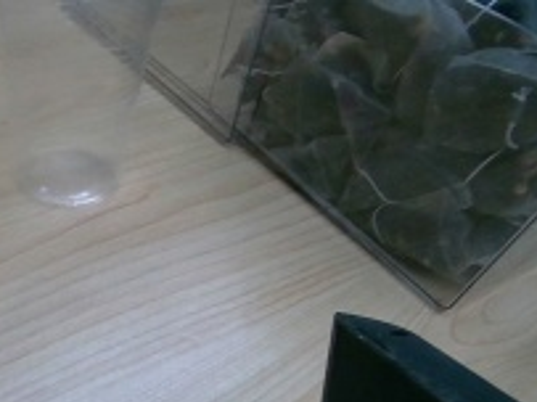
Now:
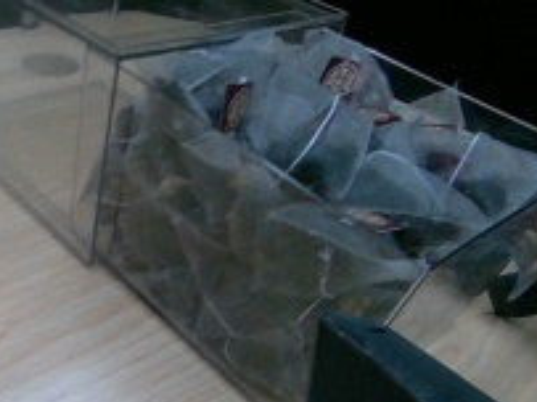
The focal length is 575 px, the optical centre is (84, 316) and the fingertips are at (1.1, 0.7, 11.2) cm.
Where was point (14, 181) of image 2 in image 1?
[149, 65]
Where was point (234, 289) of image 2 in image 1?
[393, 153]
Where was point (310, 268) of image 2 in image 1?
[498, 113]
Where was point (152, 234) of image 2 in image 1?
[304, 102]
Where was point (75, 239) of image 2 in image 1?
[212, 117]
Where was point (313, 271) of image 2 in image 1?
[501, 116]
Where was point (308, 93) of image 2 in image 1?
out of view
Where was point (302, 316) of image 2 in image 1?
[473, 173]
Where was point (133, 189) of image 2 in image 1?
[289, 54]
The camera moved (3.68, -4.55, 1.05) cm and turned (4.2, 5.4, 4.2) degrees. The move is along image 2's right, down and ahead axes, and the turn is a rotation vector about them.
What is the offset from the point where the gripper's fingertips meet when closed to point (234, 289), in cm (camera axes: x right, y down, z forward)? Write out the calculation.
Match in image 1: (393, 153)
Lens distortion: small
Without the rotation = (393, 153) rotated by (-4.2, -5.4, -4.2) degrees = (311, 185)
Shift in y = 185 - 289 = -104 px
Pixels from centre = 185 - 316 = -131 px
Depth = (focal length * move down - pixels from centre * move ahead) / shift = (575 * (-4.55) - (-131) * 1.05) / (-104) = (-2616.25 - (-137.55)) / (-104) = -2478.7 / (-104) = 23.8 cm
Right of the camera = (x - centre x) * depth / focal length = (234 - 84) * 23.8 / 575 = 6.2 cm
Down from the camera = (y - centre y) * depth / focal length = (289 - 316) * 23.8 / 575 = -1.1 cm
From the fingertips = (right, down, depth) - fingertips = (6.2, -1.1, 23.8) - (1.1, 0.7, 11.2) = (5.1, -1.8, 12.6) cm
Between the fingers? no
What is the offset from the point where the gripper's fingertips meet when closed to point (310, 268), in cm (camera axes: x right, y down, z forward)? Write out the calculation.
Match in image 1: (498, 113)
Lens distortion: small
Without the rotation = (498, 113) rotated by (-4.2, -5.4, -4.2) degrees = (400, 144)
Shift in y = 144 - 268 = -124 px
Pixels from centre = 144 - 316 = -172 px
Depth = (focal length * move down - pixels from centre * move ahead) / shift = (575 * (-4.55) - (-172) * 1.05) / (-124) = (-2616.25 - (-180.6)) / (-124) = -2435.65 / (-124) = 19.6 cm
Right of the camera = (x - centre x) * depth / focal length = (310 - 84) * 19.6 / 575 = 7.7 cm
Down from the camera = (y - centre y) * depth / focal length = (268 - 316) * 19.6 / 575 = -1.6 cm
From the fingertips = (right, down, depth) - fingertips = (7.7, -1.6, 19.6) - (1.1, 0.7, 11.2) = (6.6, -2.3, 8.4) cm
Between the fingers? no
